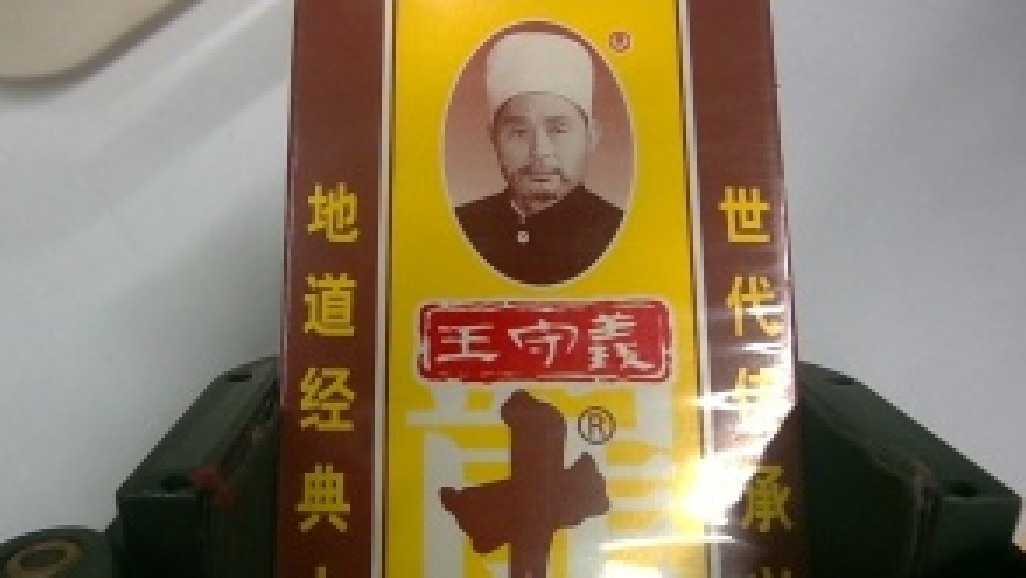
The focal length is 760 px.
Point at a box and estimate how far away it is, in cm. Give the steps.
Location: (544, 576)
Edges: (285, 385), (793, 385)
Size in the image = 793 − 285 = 508 px
Physical size ≈ 5.1 cm
Depth = focal length × physical size / size in the image = 760 × 5.1 / 508 = 7.6 cm
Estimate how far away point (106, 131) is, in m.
0.166
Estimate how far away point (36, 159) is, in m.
0.162
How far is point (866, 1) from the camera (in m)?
0.197
